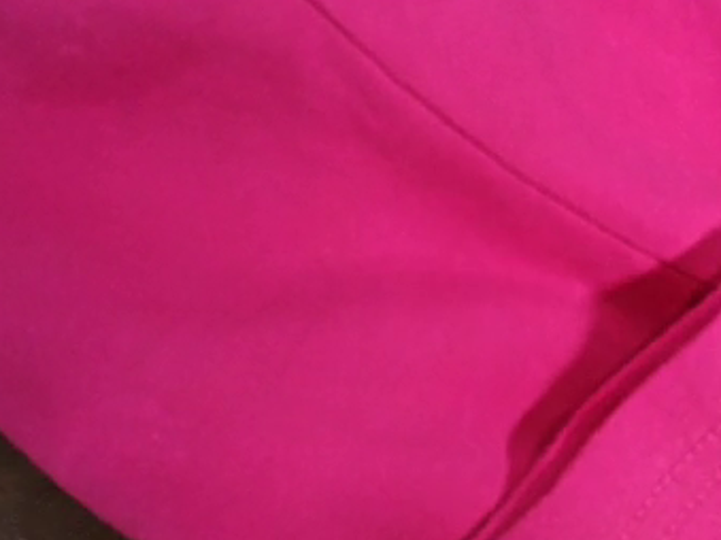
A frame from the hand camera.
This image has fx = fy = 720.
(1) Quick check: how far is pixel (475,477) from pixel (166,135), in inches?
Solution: 2.7
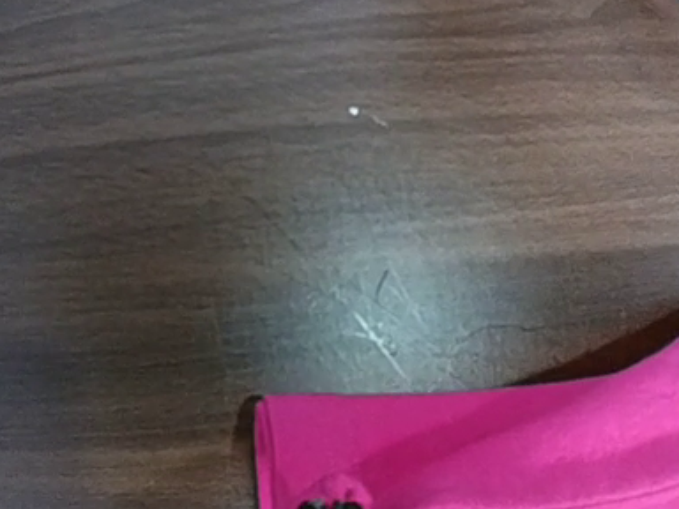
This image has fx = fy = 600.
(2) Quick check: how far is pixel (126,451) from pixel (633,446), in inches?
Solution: 6.5
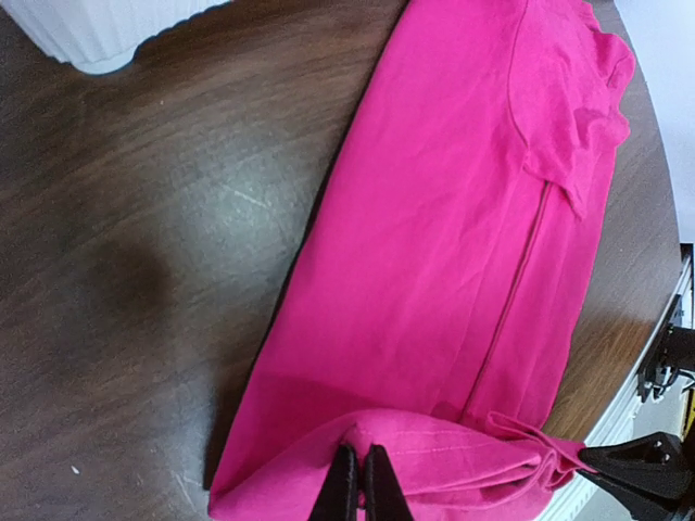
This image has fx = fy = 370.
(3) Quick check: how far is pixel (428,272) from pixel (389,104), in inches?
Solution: 3.6
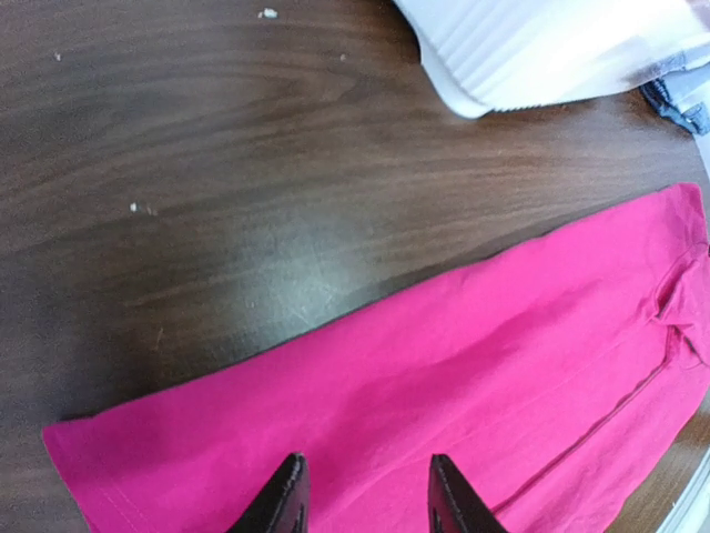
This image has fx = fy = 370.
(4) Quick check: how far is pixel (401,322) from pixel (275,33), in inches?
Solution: 7.0
